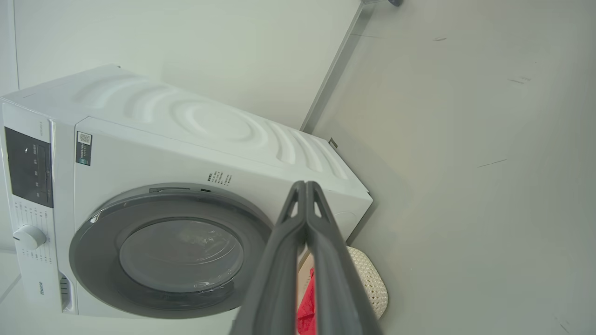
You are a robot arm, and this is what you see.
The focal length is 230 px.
From this vantage point, how far off is the point at <44, 71>, in m? Digits only. 0.794
What's the depth of the point at <214, 300> in this frame, in m? Digits only. 0.703
the point at <540, 83> further from lens than the point at <405, 203>
Yes or no? no
How far into the scene is the point at <423, 146>, counting from the camera, in m? Digits only. 0.579
Depth reading at the point at <461, 57>, in m? Digits only. 0.533
